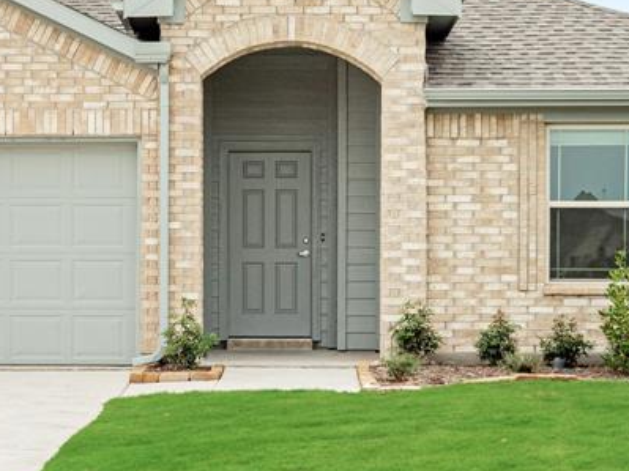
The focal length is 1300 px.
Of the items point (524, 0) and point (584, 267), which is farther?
point (524, 0)

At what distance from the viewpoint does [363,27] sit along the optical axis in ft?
46.9

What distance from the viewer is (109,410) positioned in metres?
11.5

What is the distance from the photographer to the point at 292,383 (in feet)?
43.3

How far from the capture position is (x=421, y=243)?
14.4m

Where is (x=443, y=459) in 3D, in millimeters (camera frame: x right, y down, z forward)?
(844, 1469, 8803)

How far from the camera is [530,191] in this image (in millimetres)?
14684

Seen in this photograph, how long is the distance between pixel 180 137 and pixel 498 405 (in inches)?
197

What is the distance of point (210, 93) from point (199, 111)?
196 cm

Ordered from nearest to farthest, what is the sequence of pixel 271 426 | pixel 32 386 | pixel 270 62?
pixel 271 426
pixel 32 386
pixel 270 62

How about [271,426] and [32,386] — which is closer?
[271,426]

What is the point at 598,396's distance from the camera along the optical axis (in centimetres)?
1161

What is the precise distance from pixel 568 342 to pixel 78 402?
5.38m

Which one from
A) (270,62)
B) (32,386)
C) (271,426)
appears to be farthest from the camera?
(270,62)

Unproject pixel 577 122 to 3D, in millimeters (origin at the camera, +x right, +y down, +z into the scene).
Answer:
(2932, -1278, 14741)

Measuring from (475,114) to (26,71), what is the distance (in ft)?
16.5

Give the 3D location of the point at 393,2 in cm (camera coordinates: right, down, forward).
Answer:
(87, -257, 1427)

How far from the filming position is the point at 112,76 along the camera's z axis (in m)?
14.3

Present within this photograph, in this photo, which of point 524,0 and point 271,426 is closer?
point 271,426

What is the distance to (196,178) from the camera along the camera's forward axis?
46.8 ft

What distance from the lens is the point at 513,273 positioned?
14663mm

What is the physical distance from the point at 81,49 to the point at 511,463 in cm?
770

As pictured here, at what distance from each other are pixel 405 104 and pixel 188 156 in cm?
246
